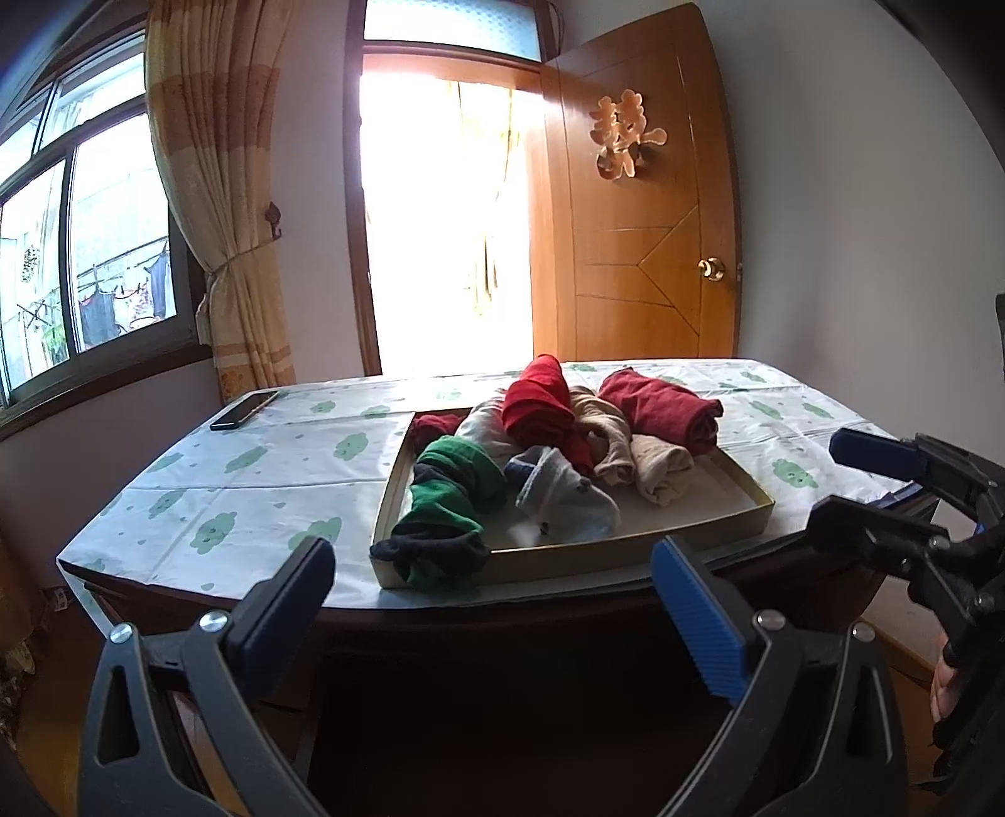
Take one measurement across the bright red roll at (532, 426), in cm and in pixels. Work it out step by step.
Physical size ≈ 5.7 cm
Edge pixels: (508, 436), (573, 411)
Size in pixels = √((573 - 508)² + (436 - 411)²) = 70 px
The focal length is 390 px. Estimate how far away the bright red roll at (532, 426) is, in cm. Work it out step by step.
Depth = focal length × physical size / size in pixels = 390 × 5.7 / 70 = 31.8 cm
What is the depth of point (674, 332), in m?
1.027
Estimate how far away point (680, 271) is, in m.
0.938
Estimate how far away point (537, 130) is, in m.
1.190
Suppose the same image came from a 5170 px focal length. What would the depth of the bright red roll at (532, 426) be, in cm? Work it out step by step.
Depth = focal length × physical size / size in pixels = 5170 × 5.7 / 70 = 421.0 cm
